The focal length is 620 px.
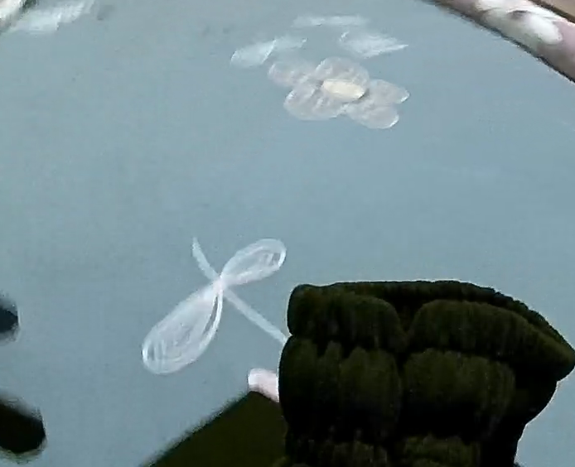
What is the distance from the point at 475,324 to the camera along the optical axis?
4.24 inches

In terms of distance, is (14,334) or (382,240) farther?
(382,240)

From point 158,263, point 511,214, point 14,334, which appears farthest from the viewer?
point 511,214

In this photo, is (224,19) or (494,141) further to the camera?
(224,19)

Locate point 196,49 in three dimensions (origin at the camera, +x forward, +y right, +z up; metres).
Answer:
(0.761, -0.119, 0.239)

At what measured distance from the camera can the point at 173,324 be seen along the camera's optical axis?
386 mm

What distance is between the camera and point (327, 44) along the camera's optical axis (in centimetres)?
85.3

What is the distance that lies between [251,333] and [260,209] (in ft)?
0.449

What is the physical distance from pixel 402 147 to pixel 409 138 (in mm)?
28

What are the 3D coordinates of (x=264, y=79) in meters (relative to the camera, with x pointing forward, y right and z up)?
(0.711, -0.030, 0.182)

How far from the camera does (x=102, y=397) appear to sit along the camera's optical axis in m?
0.333

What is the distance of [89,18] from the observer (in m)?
0.825

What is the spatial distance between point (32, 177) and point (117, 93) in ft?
0.574

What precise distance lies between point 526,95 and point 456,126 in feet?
0.772

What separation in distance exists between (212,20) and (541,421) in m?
0.719

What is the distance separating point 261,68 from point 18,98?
0.290 metres

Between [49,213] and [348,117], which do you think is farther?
[348,117]

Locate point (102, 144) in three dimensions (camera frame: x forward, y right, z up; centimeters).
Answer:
(54.8, -17.1, 8.6)

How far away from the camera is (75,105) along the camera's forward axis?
0.603 metres

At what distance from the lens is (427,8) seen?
3.785 ft

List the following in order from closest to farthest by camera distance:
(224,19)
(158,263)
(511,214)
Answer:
(158,263), (511,214), (224,19)

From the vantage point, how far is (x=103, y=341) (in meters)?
0.367

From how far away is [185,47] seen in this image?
76.2cm
